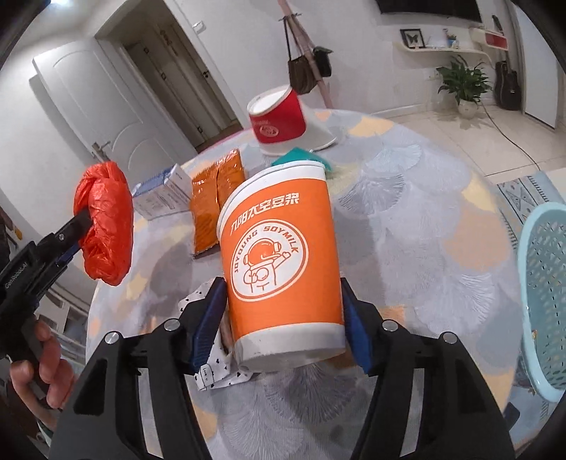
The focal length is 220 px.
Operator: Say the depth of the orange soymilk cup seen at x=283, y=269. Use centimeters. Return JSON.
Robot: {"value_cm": 9.3}
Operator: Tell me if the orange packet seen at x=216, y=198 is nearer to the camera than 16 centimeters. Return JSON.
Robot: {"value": false}
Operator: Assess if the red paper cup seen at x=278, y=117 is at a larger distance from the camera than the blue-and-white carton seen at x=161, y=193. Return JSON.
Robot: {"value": false}
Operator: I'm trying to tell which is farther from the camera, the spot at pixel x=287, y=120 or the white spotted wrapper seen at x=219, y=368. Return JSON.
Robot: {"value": "spot at pixel x=287, y=120"}
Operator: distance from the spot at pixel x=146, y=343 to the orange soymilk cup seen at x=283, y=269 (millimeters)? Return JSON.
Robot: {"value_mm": 66}
